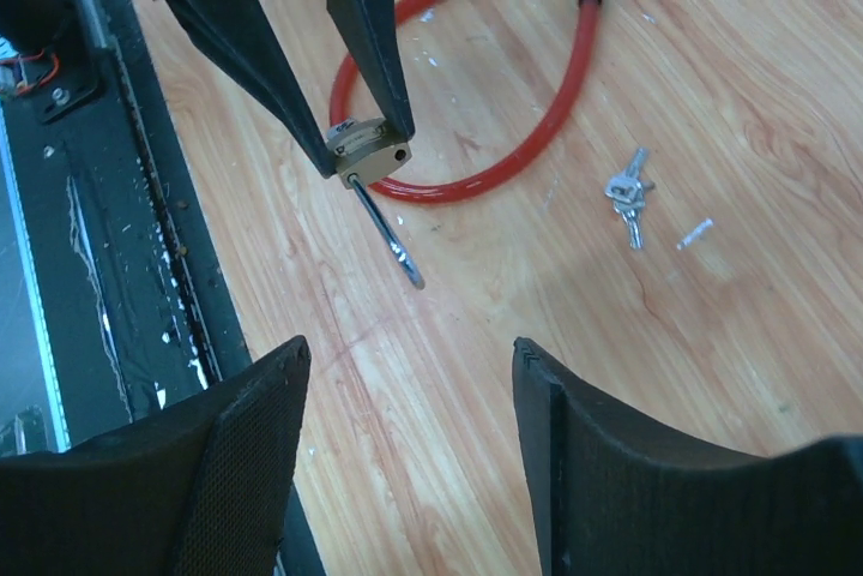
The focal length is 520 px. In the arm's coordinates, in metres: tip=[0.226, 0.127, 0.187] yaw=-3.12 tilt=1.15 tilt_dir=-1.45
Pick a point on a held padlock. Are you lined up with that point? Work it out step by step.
Held padlock: pixel (369, 150)
Where the gripper would land if lowered vertically: (485, 393)
Offset right in the picture: about -0.024 m
Offset up in the picture: about 0.083 m
Picture right, in the arm's axes = (cos(yaw), sin(yaw)) = (cos(-3.12), sin(-3.12)) = (-1.000, -0.022)
Picture up, in the arm's axes = (-sin(yaw), cos(yaw)) = (0.022, -1.000)
Move = offset right * picture right + offset up * picture up = -0.024 * (-1.000, -0.022) + 0.083 * (0.022, -1.000) = (0.026, -0.082) m
New position = tip + move = (0.226, 0.127) + (0.026, -0.082) = (0.252, 0.045) m
Length of the move = sqrt(0.026^2 + (-0.082)^2) = 0.086 m
Lined up (within 0.02 m)? 0.086 >= 0.02, so no
